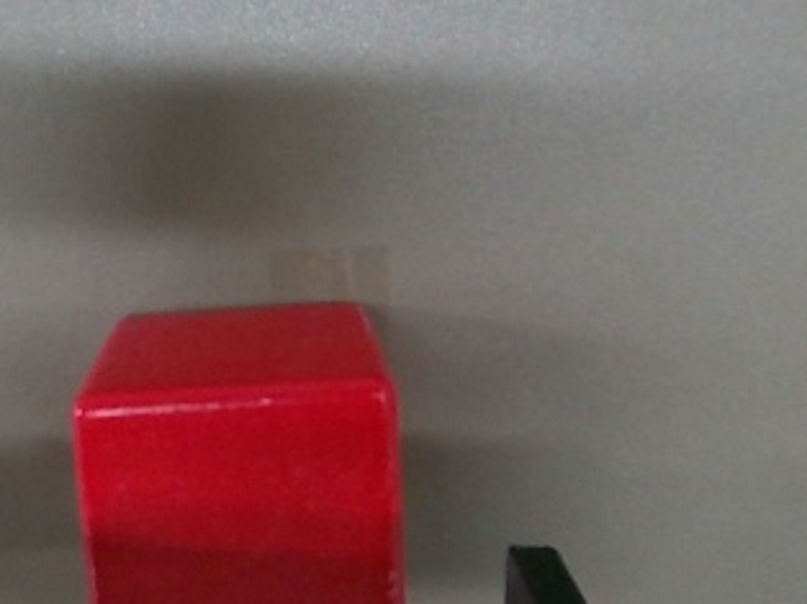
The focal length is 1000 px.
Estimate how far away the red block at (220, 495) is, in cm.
15.7
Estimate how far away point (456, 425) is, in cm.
20.8
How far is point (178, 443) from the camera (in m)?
0.155
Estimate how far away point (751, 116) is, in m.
0.199
